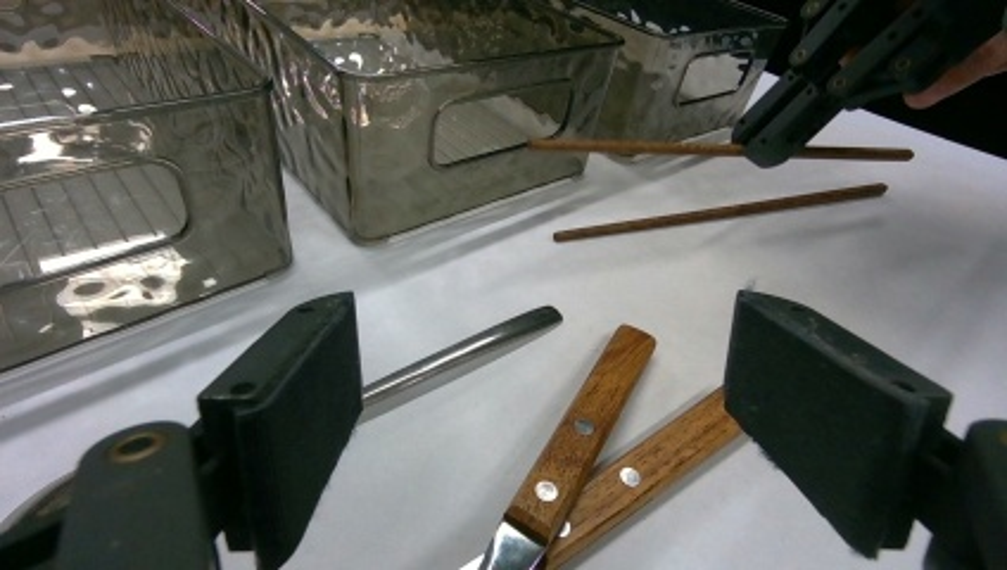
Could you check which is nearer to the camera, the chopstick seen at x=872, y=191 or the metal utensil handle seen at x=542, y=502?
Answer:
the metal utensil handle
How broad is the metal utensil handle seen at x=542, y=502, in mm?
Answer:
13mm
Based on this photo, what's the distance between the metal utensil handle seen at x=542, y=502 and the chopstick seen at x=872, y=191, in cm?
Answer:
34.1cm
